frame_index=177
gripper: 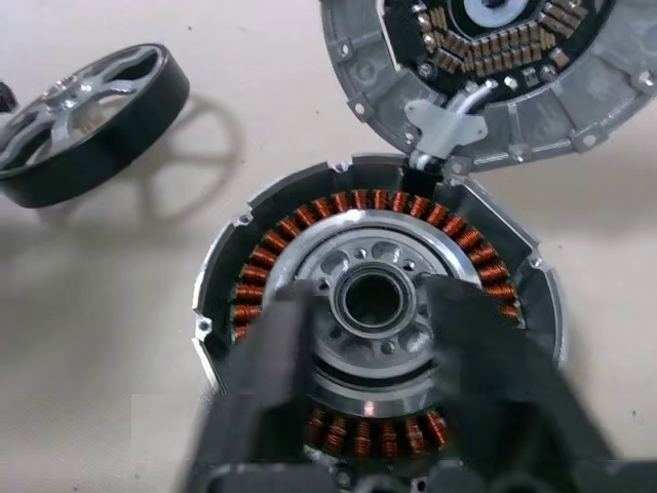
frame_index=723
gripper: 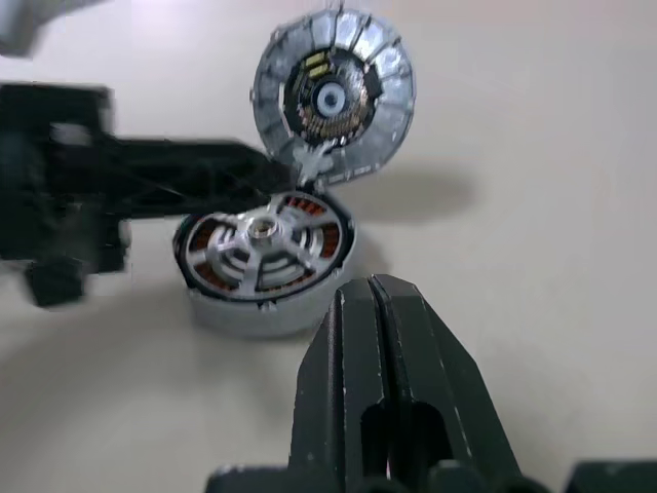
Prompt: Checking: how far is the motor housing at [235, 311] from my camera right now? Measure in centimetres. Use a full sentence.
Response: From the viewpoint of this photo, the motor housing at [235, 311] is 18.4 cm away.

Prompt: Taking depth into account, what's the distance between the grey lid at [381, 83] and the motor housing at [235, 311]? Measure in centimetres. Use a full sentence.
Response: Measured in 3D, the distance from the grey lid at [381, 83] to the motor housing at [235, 311] is 14.1 cm.

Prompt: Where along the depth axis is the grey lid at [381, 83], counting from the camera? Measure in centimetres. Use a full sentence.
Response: The grey lid at [381, 83] sits 21.7 cm from the camera.

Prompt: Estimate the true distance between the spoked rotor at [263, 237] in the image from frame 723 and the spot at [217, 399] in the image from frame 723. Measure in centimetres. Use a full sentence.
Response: A string stretched from the spoked rotor at [263, 237] in the image from frame 723 to the spot at [217, 399] in the image from frame 723 would measure 7.8 cm.

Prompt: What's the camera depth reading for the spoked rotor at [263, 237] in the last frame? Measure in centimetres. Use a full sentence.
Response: The camera sees the spoked rotor at [263, 237] in the last frame at a depth of 20.3 cm.

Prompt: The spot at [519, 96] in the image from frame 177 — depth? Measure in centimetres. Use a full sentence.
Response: Measured from the camera, the spot at [519, 96] in the image from frame 177 is 10.7 cm away.

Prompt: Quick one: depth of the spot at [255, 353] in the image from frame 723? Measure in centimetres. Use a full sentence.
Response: The range from the camera to the spot at [255, 353] in the image from frame 723 is 18.7 cm.

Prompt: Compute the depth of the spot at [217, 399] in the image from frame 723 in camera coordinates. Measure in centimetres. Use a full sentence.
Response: Measured from the camera, the spot at [217, 399] in the image from frame 723 is 17.2 cm away.

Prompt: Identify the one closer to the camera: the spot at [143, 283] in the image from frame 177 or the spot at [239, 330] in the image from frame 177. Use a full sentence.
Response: Between the spot at [143, 283] in the image from frame 177 and the spot at [239, 330] in the image from frame 177, the one closer to the camera is the spot at [239, 330] in the image from frame 177.

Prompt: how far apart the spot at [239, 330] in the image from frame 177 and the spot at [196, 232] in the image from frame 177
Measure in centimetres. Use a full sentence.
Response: Taking depth into account, the spot at [239, 330] in the image from frame 177 and the spot at [196, 232] in the image from frame 177 are 5.6 cm apart.

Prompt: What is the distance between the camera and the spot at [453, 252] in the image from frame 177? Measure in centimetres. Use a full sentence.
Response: The scene depth at the spot at [453, 252] in the image from frame 177 is 11.2 cm.

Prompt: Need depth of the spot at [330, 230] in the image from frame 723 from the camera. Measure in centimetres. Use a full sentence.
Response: The spot at [330, 230] in the image from frame 723 is at a depth of 21.1 cm.

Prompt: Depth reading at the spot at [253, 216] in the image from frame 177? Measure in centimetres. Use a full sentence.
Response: Looking through the camera, the spot at [253, 216] in the image from frame 177 is about 12.0 cm away.

